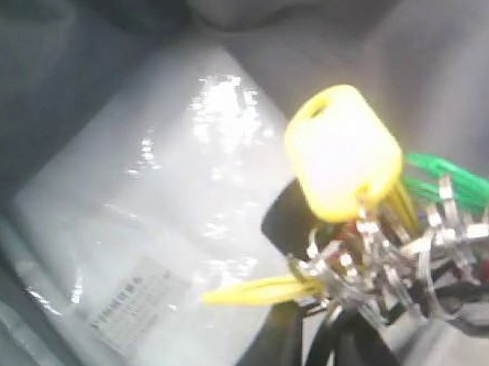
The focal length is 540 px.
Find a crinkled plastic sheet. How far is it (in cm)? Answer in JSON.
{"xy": [139, 221], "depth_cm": 29.8}
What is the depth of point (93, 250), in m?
0.295
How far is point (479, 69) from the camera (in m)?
0.259
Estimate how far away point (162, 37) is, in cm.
31.3
